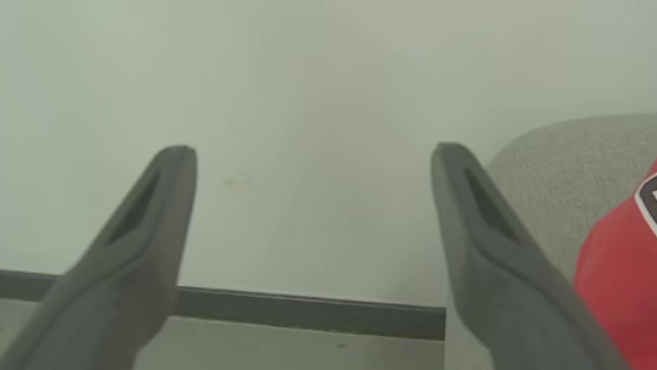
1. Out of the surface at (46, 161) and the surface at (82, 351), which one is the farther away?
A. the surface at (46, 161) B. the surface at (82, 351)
A. the surface at (46, 161)
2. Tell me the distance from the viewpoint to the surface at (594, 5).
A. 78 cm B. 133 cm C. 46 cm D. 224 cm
C. 46 cm
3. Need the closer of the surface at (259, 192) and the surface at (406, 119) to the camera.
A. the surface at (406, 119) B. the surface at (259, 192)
A. the surface at (406, 119)
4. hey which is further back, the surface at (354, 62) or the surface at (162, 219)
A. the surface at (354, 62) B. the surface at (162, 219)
A. the surface at (354, 62)
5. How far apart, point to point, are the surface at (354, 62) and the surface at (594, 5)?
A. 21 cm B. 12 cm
A. 21 cm
